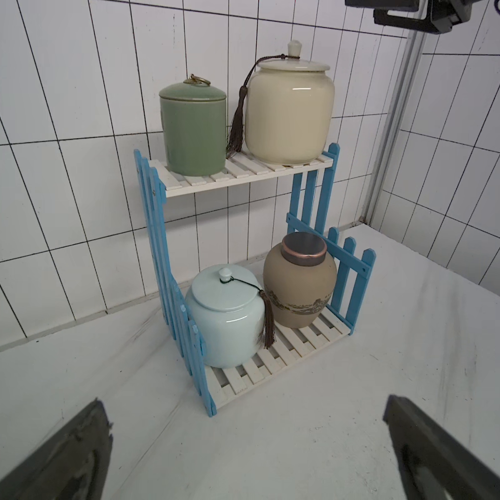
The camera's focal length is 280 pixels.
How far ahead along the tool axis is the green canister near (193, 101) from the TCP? Estimated 25.6 centimeters.
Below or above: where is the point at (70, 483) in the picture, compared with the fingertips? The point at (70, 483) appears below the fingertips in the picture.
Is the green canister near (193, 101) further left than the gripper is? Yes
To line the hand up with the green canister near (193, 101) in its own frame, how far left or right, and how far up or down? You'd move 4.8 centimeters left and 8.6 centimeters up.
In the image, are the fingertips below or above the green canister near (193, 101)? In the image, the fingertips are below the green canister near (193, 101).
